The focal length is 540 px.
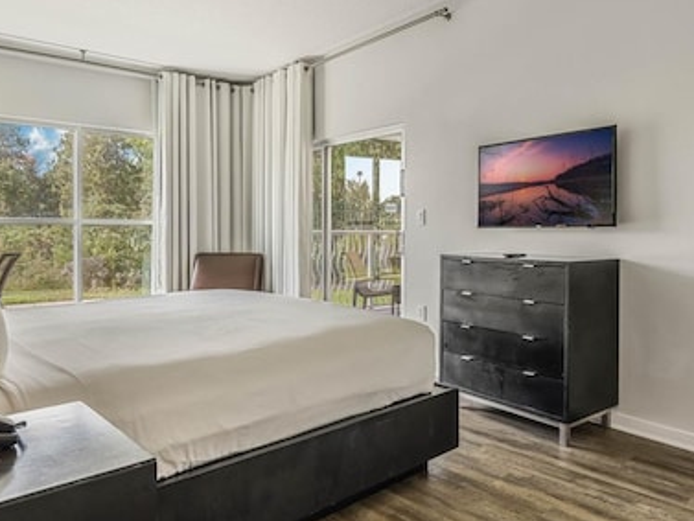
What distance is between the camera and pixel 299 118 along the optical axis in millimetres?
5027

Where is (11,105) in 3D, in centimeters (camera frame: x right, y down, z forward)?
(-281, -131, 476)

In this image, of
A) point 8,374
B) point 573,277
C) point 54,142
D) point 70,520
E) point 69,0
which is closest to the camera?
point 70,520

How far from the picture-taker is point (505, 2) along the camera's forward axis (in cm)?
345

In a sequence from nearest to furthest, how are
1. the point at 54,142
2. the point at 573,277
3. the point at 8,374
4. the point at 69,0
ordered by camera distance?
the point at 8,374, the point at 573,277, the point at 69,0, the point at 54,142

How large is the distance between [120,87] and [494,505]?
490 centimetres

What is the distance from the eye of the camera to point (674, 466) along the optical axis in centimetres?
254

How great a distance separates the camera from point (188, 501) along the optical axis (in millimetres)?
1717

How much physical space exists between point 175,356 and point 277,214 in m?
3.55

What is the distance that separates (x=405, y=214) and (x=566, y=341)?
1858mm

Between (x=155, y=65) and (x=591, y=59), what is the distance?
4006 millimetres

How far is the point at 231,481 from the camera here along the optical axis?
1816 millimetres

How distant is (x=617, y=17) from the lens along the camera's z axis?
2.91 m

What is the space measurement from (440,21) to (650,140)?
1803 mm

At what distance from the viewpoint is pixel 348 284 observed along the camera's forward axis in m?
5.12

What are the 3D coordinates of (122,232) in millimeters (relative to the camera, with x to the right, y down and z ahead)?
(-2149, -276, 5424)

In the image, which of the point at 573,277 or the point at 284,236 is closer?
the point at 573,277

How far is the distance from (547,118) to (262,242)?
326 centimetres

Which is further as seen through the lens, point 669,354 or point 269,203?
point 269,203

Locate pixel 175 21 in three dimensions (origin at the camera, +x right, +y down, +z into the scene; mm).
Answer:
(-1268, -1796, 4108)

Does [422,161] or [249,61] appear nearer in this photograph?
[422,161]

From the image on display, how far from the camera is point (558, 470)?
8.33 ft

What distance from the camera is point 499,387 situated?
10.2ft
